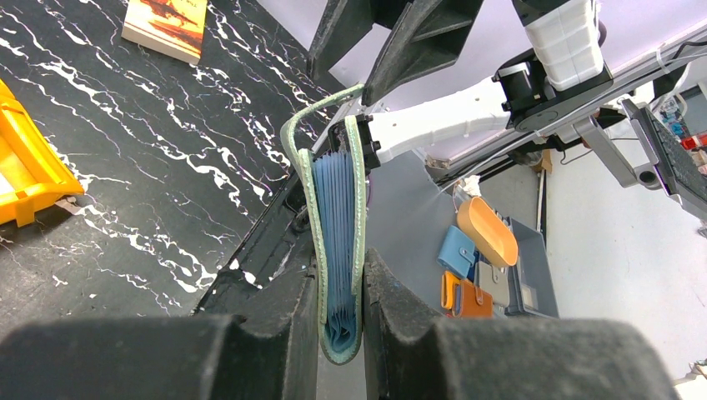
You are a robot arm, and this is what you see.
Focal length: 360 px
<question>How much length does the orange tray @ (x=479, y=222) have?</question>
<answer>0.198 m</answer>
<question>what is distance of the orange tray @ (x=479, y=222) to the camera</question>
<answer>0.844 m</answer>
